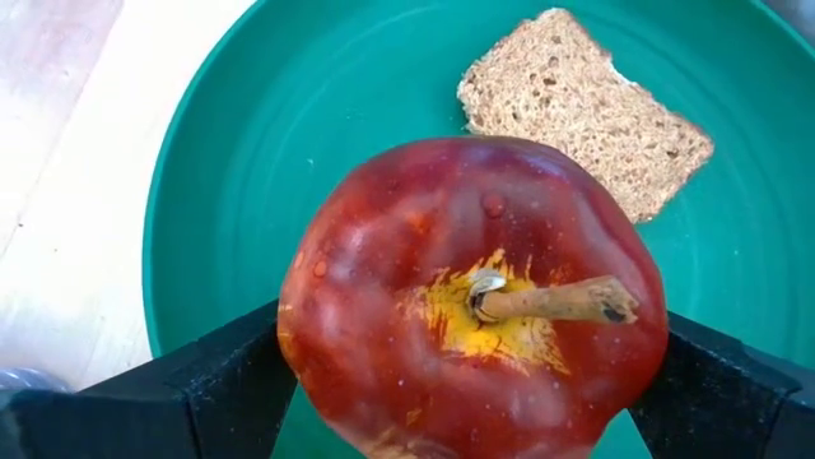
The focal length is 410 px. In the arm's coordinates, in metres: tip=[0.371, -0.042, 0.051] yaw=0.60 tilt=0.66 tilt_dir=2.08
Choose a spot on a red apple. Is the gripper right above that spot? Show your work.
Red apple: at (471, 300)
Going straight down, the gripper lands at: (449, 305)
Offset right in the image ≈ -0.001 m
Offset up in the image ≈ -0.003 m
Image right, in the arm's axes = (cos(yaw), sin(yaw)) = (cos(0.60), sin(0.60)) = (0.825, 0.565)
Image up, in the arm's axes = (-sin(yaw), cos(yaw)) = (-0.565, 0.825)
Move = offset right × image right + offset up × image up = -0.001 × (0.825, 0.565) + (-0.003) × (-0.565, 0.825) = (0.001, -0.003) m
Target = tip + move = (0.371, -0.042) + (0.001, -0.003) = (0.372, -0.045) m
Length of the move = √(0.001² + (-0.003)²) = 0.003 m
Lined up (within 0.02 m)? 0.003 < 0.02, so yes
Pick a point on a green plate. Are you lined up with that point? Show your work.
Green plate: at (255, 152)
Going straight down, the gripper lands at: (449, 305)
Offset right in the image ≈ -0.069 m
Offset up in the image ≈ 0.065 m
Image right, in the arm's axes = (cos(yaw), sin(yaw)) = (cos(0.60), sin(0.60)) = (0.825, 0.565)
Image up, in the arm's axes = (-sin(yaw), cos(yaw)) = (-0.565, 0.825)
Move = offset right × image right + offset up × image up = -0.069 × (0.825, 0.565) + 0.065 × (-0.565, 0.825) = (-0.094, 0.015) m
Target = tip + move = (0.371, -0.042) + (-0.094, 0.015) = (0.277, -0.027) m
Length of the move = √((-0.094)² + 0.015²) = 0.095 m
Lined up (within 0.02 m)? 0.095 ≥ 0.02, so no
